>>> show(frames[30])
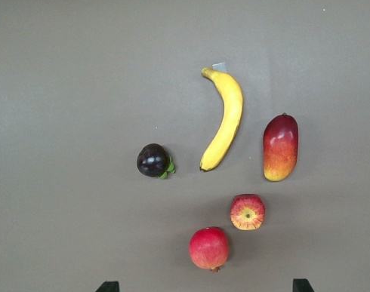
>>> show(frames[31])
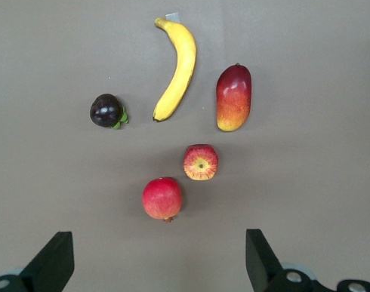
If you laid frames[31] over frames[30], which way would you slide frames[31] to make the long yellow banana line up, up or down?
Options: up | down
down
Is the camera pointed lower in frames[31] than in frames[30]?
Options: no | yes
yes
